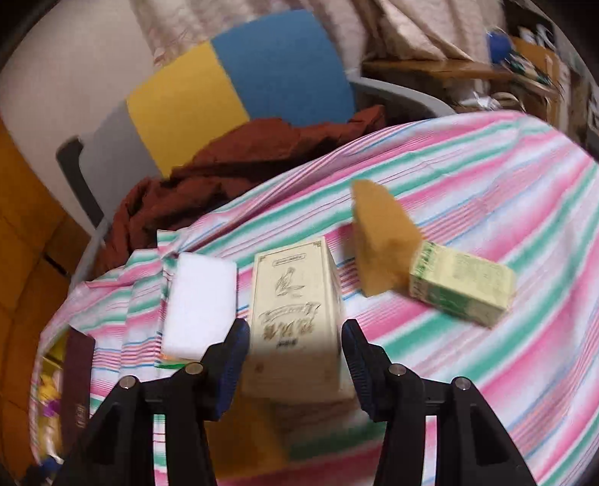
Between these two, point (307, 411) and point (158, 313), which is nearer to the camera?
point (307, 411)

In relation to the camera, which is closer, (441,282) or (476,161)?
(441,282)

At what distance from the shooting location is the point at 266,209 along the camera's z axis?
0.271m

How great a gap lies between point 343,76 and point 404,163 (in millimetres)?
645

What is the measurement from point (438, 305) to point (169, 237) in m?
0.311

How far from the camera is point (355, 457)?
0.090m

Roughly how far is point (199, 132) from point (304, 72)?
0.409 meters

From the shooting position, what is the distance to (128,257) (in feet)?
1.351

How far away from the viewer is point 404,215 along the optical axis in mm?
132

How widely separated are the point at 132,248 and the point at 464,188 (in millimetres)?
584

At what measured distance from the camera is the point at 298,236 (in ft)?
0.746

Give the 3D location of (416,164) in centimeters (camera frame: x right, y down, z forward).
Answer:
(13.8, -9.6, 24.2)

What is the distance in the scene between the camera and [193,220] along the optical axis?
1.364ft

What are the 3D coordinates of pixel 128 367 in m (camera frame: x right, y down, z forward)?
(-0.193, 0.136, 0.181)

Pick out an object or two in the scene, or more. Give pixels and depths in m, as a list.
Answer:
- white foam block (201, 304): 0.170 m

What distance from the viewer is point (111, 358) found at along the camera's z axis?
0.677 ft

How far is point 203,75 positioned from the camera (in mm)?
592

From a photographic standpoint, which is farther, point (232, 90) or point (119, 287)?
point (232, 90)
